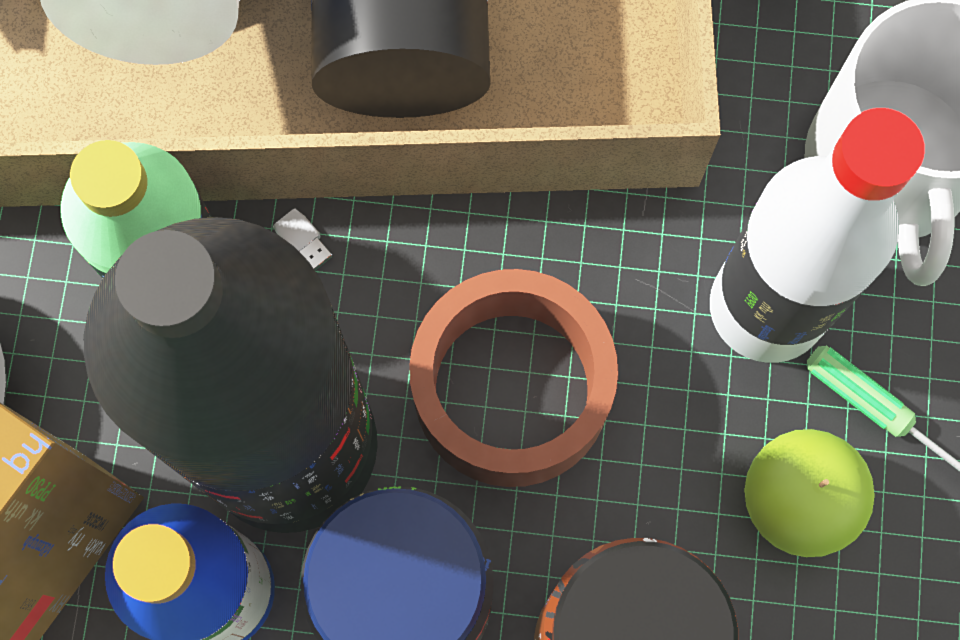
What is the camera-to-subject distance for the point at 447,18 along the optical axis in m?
0.735

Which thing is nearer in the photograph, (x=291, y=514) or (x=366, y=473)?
(x=291, y=514)

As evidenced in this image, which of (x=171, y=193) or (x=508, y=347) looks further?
(x=508, y=347)

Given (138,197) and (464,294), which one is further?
(464,294)

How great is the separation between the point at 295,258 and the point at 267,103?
0.285 m

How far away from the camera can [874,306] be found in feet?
2.586

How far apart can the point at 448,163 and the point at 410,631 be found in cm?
23.6

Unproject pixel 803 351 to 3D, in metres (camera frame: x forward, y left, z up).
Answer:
(0.773, -0.161, -0.016)

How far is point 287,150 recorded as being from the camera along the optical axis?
0.733m

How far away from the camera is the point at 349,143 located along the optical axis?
73.0 centimetres

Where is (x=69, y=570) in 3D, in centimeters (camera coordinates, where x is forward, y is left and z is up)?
(72.4, 19.1, -11.7)

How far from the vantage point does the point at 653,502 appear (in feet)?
2.508

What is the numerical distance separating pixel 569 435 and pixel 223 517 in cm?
17.7

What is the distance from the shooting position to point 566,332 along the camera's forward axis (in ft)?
2.536

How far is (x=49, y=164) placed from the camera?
74.2 cm

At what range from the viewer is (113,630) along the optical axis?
0.750 meters

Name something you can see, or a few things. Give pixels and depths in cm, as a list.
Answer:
- mug [922,90]: 81.2 cm
- bottle [188,577]: 61.2 cm

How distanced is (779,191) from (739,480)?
18.2 centimetres
